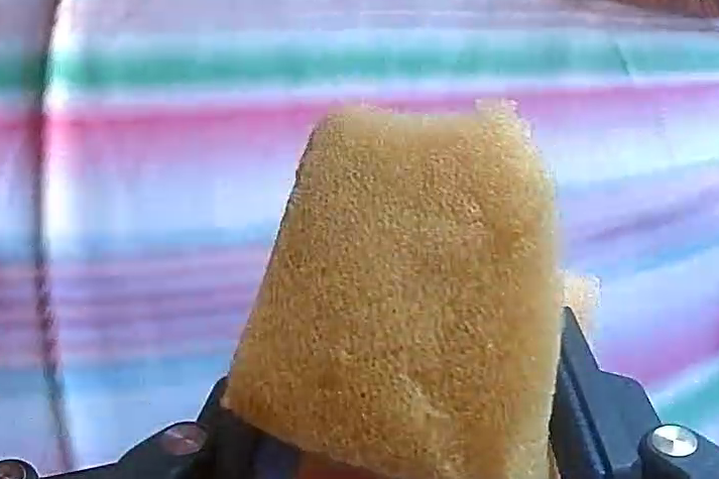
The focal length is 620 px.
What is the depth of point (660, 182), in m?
0.22
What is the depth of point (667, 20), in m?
0.27
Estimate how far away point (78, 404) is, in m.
0.11
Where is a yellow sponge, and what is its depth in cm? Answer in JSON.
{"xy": [398, 346], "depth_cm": 7.1}
